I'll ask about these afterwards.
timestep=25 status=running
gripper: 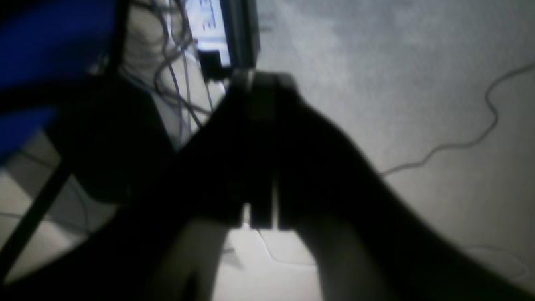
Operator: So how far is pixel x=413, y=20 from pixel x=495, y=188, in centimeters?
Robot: Roughly 51.6 cm
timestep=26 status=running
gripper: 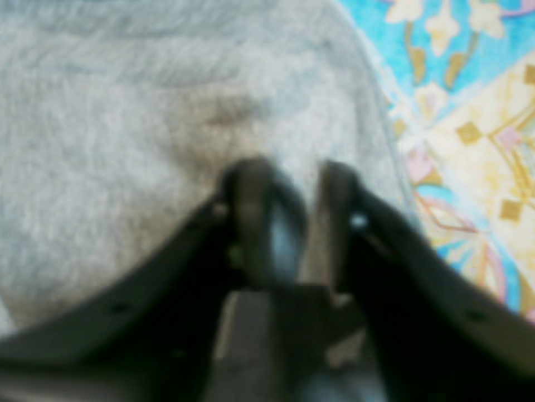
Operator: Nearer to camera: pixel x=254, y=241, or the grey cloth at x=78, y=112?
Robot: Pixel x=254, y=241
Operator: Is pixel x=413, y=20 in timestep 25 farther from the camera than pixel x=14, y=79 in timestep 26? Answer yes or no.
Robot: Yes
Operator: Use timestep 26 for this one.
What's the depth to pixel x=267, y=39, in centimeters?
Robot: Roughly 11.1 cm
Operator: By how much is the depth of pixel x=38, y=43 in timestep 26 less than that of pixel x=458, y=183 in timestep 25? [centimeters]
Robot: 77.4 cm
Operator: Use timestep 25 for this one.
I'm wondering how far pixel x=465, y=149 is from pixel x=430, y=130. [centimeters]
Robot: Roughly 10.5 cm
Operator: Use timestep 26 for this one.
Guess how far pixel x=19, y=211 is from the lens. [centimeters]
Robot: Roughly 11.8 cm
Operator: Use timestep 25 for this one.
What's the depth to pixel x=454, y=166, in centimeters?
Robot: Roughly 85.7 cm
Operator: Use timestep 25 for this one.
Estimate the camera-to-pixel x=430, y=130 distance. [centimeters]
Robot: Roughly 78.7 cm
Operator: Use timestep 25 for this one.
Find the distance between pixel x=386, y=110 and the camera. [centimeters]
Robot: Roughly 75.8 cm
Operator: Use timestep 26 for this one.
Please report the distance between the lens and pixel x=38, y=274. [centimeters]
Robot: Roughly 11.7 cm
